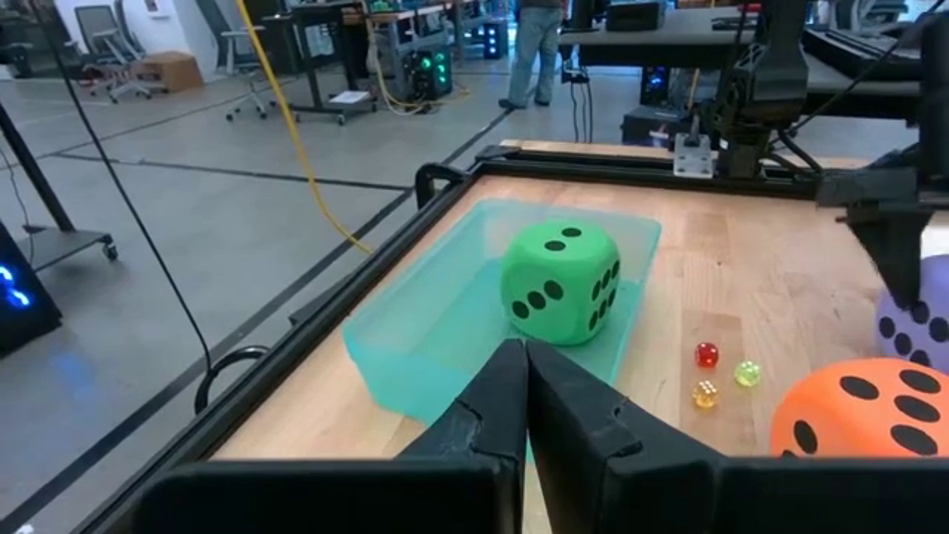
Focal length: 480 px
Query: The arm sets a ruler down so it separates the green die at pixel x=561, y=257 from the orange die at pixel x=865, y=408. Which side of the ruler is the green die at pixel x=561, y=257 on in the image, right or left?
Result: left
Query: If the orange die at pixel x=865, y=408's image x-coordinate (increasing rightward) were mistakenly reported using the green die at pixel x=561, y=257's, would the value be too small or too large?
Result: too small
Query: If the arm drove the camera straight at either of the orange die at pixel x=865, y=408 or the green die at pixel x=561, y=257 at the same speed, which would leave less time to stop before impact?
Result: the orange die
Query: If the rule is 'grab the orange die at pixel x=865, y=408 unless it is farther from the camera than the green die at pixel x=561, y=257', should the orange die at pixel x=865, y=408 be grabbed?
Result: yes
